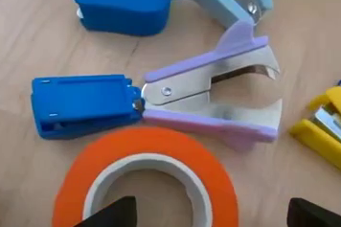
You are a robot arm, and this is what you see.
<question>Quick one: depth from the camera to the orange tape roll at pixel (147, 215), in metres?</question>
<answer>Its depth is about 0.127 metres.</answer>
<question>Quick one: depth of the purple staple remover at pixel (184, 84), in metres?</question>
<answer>Its depth is about 0.125 metres.</answer>
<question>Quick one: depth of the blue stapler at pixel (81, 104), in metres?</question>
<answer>Its depth is about 0.109 metres.</answer>
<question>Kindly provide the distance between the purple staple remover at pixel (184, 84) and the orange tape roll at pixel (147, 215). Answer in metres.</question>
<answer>~0.055 metres</answer>
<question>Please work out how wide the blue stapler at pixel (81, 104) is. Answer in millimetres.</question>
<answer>Looks like 23 millimetres.</answer>
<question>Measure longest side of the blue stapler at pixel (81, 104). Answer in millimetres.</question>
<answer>My estimate is 39 millimetres.</answer>
